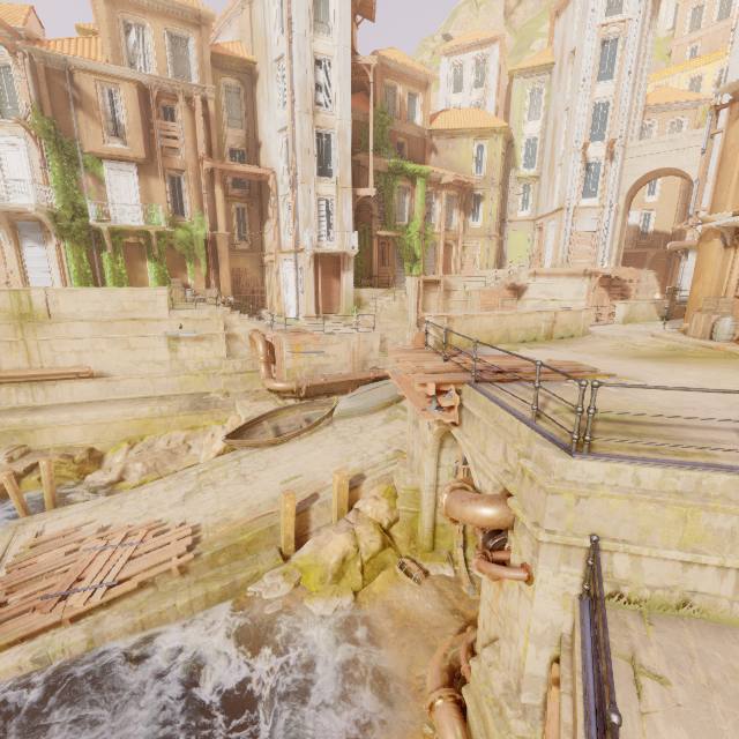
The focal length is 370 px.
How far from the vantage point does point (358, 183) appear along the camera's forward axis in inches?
1041

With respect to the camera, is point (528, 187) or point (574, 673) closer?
point (574, 673)

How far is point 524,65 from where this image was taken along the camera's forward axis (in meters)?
31.4

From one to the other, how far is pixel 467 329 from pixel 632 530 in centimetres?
847

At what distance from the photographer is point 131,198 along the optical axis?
2206 cm

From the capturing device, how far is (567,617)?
5.10 meters

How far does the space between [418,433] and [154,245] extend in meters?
20.6

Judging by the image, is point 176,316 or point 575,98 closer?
point 176,316

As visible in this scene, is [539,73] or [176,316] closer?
[176,316]

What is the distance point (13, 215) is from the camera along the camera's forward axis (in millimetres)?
20312

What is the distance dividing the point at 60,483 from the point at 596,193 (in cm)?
3761

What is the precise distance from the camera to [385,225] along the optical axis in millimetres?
28047

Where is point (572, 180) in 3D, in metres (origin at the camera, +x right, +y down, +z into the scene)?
(15.15, -14.11, 27.62)

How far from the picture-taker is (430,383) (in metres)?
7.88

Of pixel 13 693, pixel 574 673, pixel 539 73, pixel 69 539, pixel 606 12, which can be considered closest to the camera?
pixel 574 673

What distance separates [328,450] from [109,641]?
28.2 feet

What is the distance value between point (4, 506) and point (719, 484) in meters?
22.7

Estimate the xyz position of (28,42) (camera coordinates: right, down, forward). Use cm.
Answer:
(-1713, -1643, 1855)

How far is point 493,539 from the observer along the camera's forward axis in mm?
6238

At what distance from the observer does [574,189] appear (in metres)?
28.0

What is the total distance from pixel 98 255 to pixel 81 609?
2000 cm

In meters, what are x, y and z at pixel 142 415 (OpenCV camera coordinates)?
(-11.19, 2.25, 18.22)

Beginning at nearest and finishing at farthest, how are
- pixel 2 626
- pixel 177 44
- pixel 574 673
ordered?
pixel 574 673, pixel 2 626, pixel 177 44
